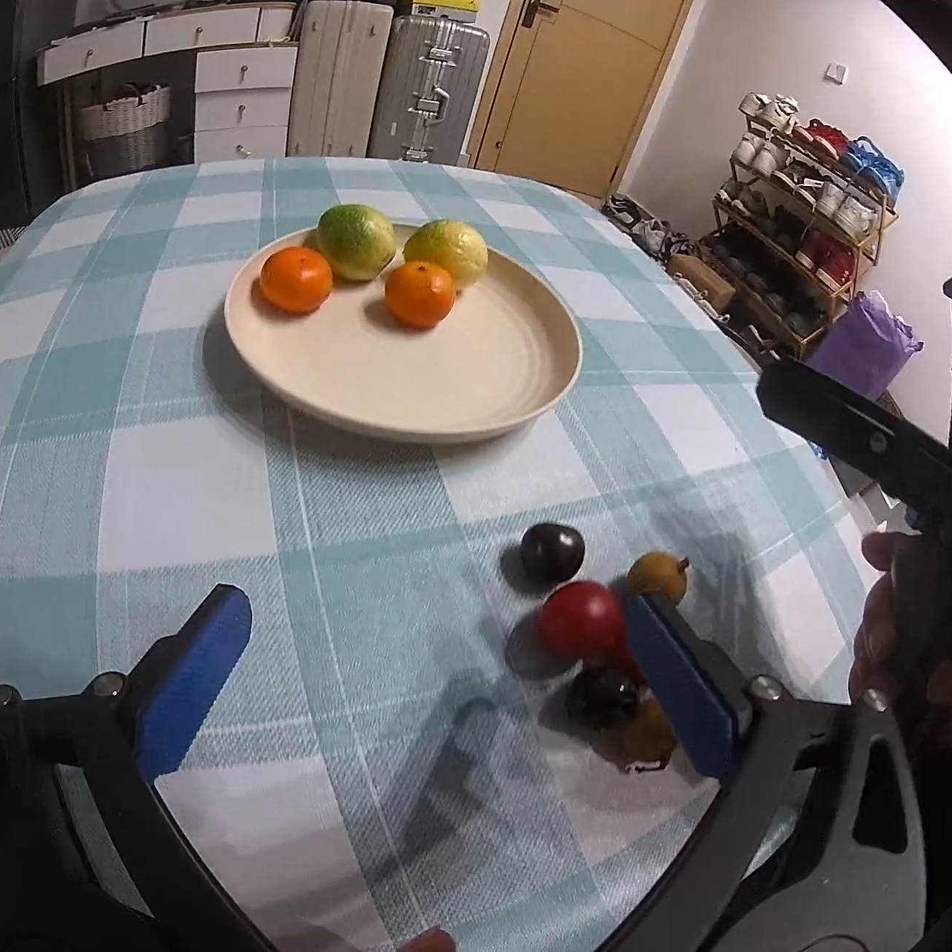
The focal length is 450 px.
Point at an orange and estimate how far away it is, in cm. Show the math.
Pixel: (419, 292)
Endpoints: (386, 282), (453, 305)
Size in pixels = sqrt((453 - 386)^2 + (305 - 282)^2) = 71 px
Physical size ≈ 4.4 cm
Distance = focal length * physical size / size in pixels = 450 * 4.4 / 71 = 27.9 cm
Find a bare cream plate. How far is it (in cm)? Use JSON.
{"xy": [500, 362], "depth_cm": 28.1}
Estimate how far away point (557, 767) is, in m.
0.146
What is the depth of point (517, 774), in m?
0.142
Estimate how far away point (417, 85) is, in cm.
131.3
